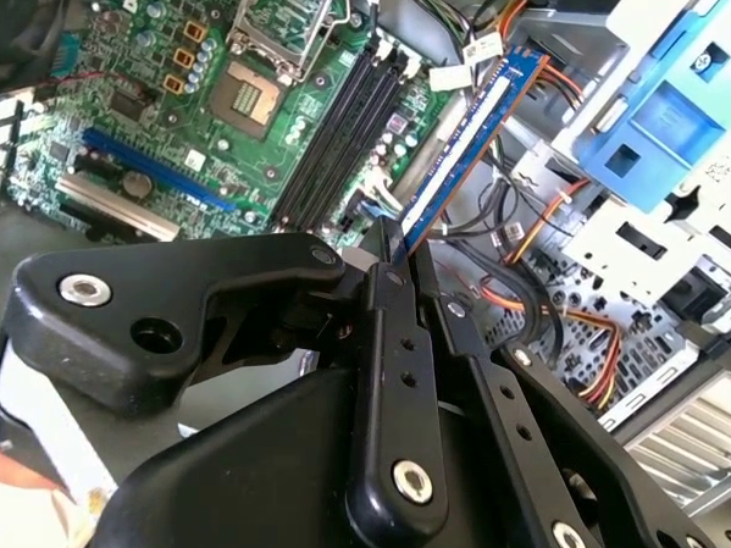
the spot at pixel (x=453, y=476) distance to camera	7.6 cm.
depth at the spot at pixel (x=591, y=463)	9.1 cm.
the spot at pixel (x=531, y=36) camera distance	29.7 cm.
depth margin the spot at pixel (x=550, y=90) over the spot at pixel (x=614, y=356)	5.0 cm.
farther from viewpoint the spot at pixel (x=496, y=421) vs the spot at pixel (x=161, y=21)	The spot at pixel (x=161, y=21).
dist the spot at pixel (x=614, y=356) to the spot at pixel (x=496, y=421)	22.8 cm.
